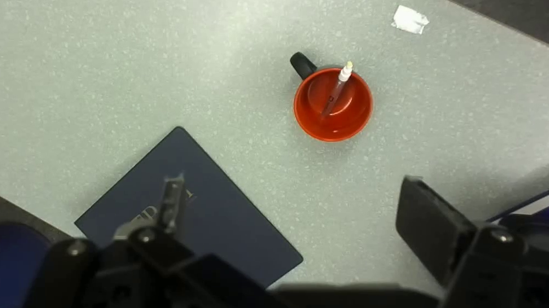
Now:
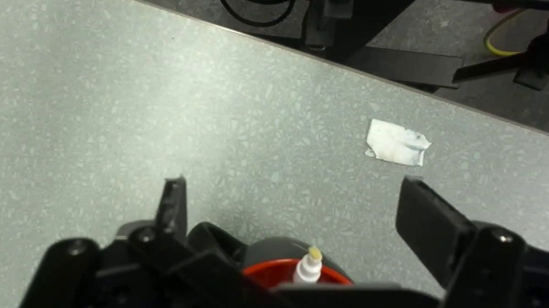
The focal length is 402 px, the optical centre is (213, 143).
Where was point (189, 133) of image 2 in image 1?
[295, 4]
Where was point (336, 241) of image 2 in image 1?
[366, 71]
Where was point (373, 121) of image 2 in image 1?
[400, 6]
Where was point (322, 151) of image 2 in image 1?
[368, 21]
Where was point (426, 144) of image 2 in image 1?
[426, 21]
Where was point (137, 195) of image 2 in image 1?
[262, 37]
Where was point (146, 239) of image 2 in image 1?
on the gripper
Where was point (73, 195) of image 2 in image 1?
[226, 34]
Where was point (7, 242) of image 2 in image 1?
[189, 57]
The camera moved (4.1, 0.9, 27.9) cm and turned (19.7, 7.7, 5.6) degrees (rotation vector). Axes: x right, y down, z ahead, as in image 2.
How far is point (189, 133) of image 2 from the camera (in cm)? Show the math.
Match in image 1: (295, 4)
Lens distortion: small
Without the rotation = (295, 4) rotated by (-19.7, -7.7, -5.6) degrees = (230, 144)
Disparity in x = 230 - 189 = 41 px
Pixels from centre = 230 - 213 = 17 px
Depth = (focal length * move right - pixels from centre * move ahead) / disparity = (402 * 4.1 - 17 * 27.9) / 41 = (1648.2 - 474.3) / 41 = 1173.9 / 41 = 28.6 cm
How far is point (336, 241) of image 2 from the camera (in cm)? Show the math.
Match in image 1: (366, 71)
Lens distortion: small
Without the rotation = (366, 71) rotated by (-19.7, -7.7, -5.6) degrees = (305, 199)
Disparity in y = 199 - 241 = -42 px
Pixels from centre = 199 - 143 = 56 px
Depth = (focal length * move down - pixels from centre * move ahead) / disparity = (402 * 0.9 - 56 * 27.9) / (-42) = (361.8 - 1562.4) / (-42) = -1200.6 / (-42) = 28.6 cm
